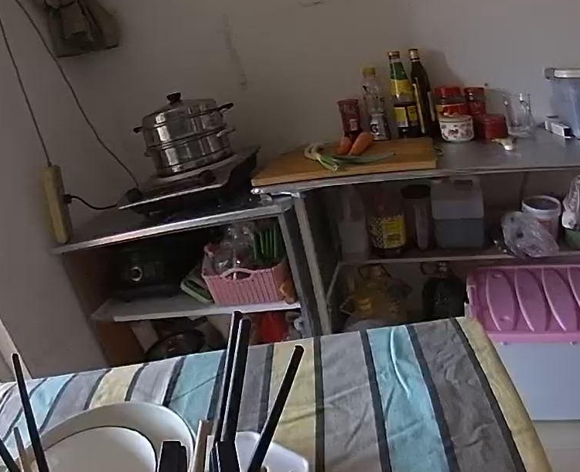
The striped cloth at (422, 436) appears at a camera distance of 35 centimeters.
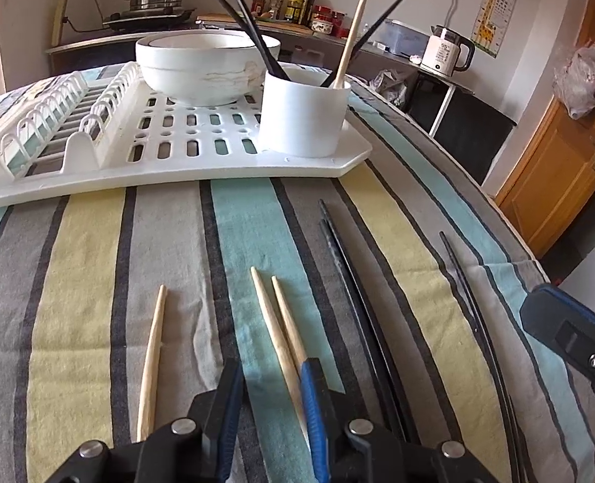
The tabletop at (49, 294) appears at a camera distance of 12 centimeters.
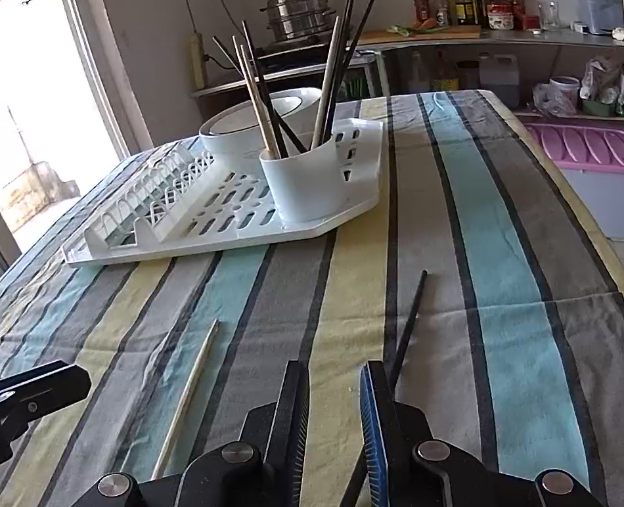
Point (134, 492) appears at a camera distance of 6 centimeters.
